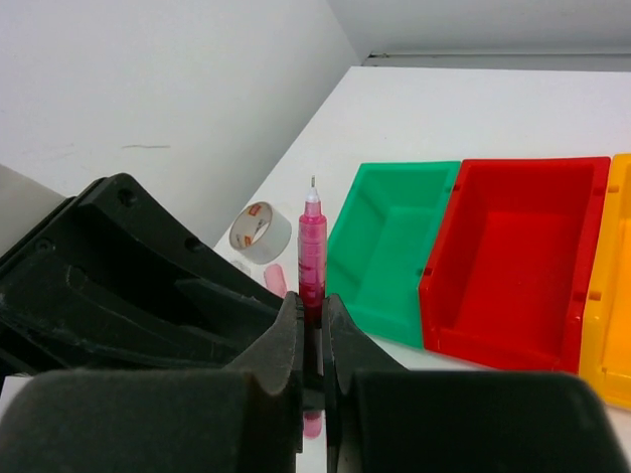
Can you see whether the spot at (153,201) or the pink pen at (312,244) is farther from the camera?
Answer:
The farther one is the spot at (153,201).
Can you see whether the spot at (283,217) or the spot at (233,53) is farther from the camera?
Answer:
The farther one is the spot at (233,53).
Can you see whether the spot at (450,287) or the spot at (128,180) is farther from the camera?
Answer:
The farther one is the spot at (450,287).
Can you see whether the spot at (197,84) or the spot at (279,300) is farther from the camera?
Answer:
The farther one is the spot at (197,84).
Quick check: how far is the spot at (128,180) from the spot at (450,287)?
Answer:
Around 11.4 inches.
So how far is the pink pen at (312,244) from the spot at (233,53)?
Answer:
About 26.0 inches apart.
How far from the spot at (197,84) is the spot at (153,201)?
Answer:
Best guess: 22.7 inches.
